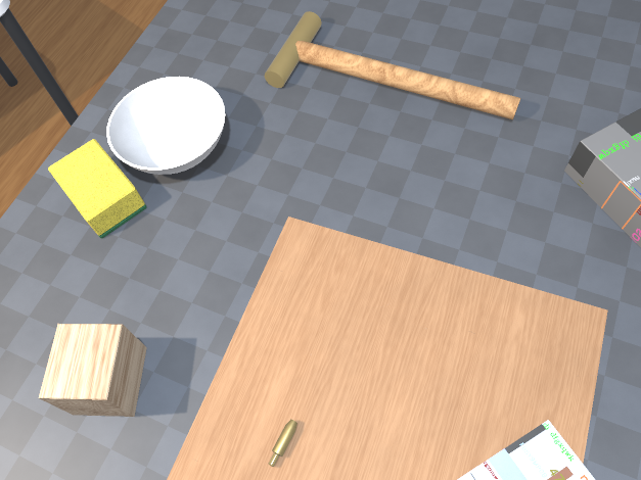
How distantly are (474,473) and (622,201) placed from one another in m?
0.29

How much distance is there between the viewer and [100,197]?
1.939ft

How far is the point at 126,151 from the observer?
640 millimetres

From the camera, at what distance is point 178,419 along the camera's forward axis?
0.52m

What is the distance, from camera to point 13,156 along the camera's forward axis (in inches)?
57.60

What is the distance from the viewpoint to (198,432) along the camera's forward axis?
509 mm

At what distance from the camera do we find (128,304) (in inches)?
22.60

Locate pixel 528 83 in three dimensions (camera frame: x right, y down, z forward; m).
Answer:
(0.243, -0.184, 0.680)

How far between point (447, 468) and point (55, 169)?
0.49 meters

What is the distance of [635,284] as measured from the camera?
1.811 ft

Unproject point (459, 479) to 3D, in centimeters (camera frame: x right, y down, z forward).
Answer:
(11.5, 19.9, 47.8)

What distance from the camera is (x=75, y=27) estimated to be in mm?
1691

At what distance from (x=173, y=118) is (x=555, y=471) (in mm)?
540

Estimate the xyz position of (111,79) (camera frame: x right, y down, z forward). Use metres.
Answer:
(-0.270, -0.208, 0.730)

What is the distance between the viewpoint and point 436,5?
75.5 cm

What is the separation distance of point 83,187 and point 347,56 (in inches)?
13.34

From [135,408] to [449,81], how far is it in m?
0.48
